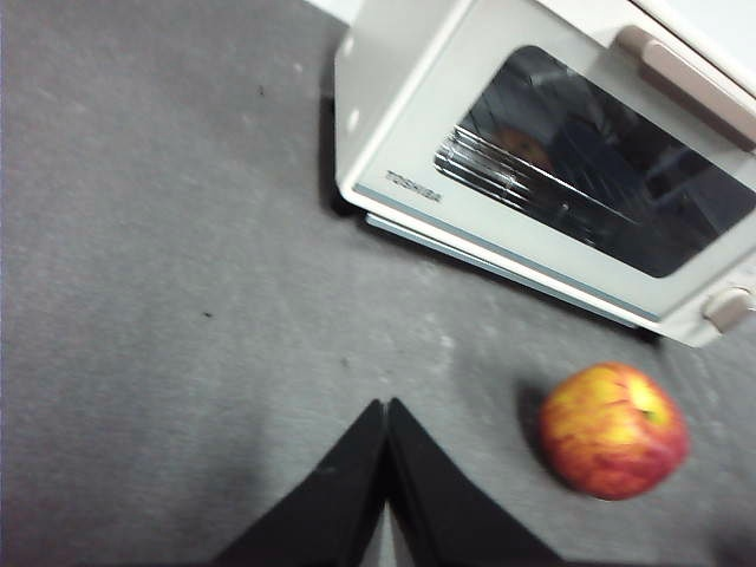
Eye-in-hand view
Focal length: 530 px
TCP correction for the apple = Right 11.8 cm and down 10.1 cm.
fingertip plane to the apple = 13.3 cm.
